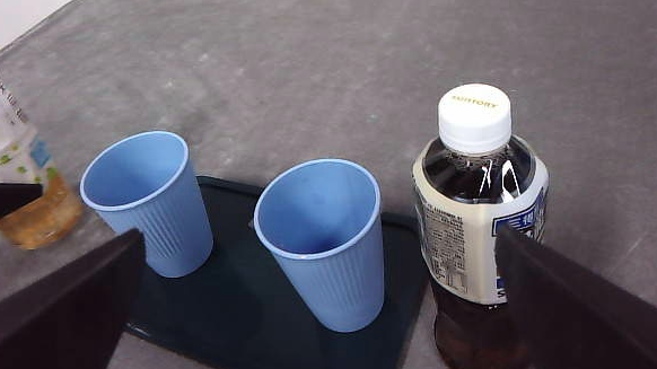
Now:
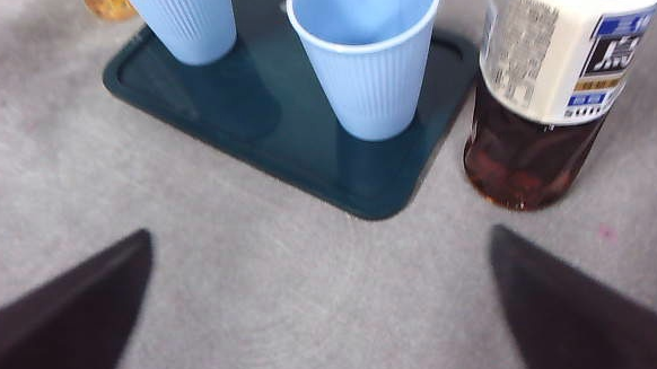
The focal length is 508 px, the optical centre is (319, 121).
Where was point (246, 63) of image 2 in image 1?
[226, 268]
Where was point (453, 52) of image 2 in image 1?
[410, 232]
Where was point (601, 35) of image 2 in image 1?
[499, 233]
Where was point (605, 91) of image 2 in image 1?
hidden
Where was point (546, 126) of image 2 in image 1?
[490, 305]
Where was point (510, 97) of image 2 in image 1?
[451, 285]
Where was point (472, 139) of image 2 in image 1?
[437, 319]
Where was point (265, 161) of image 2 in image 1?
out of view
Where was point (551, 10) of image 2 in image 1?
[456, 218]
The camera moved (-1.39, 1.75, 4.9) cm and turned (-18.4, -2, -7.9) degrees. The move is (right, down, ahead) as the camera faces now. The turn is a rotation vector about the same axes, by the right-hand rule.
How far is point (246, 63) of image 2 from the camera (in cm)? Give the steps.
Same point in image 1: (226, 268)
Lens distortion: small
Without the rotation = (226, 268) rotated by (18.4, 2, 7.9) degrees = (240, 89)
Parallax in y = 89 - 63 = 26 px
Pixels from centre = 89 - 121 = -32 px
Depth = (focal length * move down - pixels from centre * move ahead) / parallax = (508 * 1.75 - (-32) * 4.9) / 26 = (889 - (-156.8)) / 26 = 1045.8 / 26 = 40.2 cm
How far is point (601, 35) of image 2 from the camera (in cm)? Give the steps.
Same point in image 1: (499, 233)
Lens distortion: small
Without the rotation = (499, 233) rotated by (18.4, 2, 7.9) degrees = (509, 93)
Parallax in x = 509 - 601 = -92 px
Pixels from centre = 509 - 319 = 190 px
Depth = (focal length * move right - pixels from centre * move ahead) / parallax = (508 * (-1.39) - 190 * 4.9) / (-92) = (-706.12 - 931) / (-92) = -1637.12 / (-92) = 17.8 cm
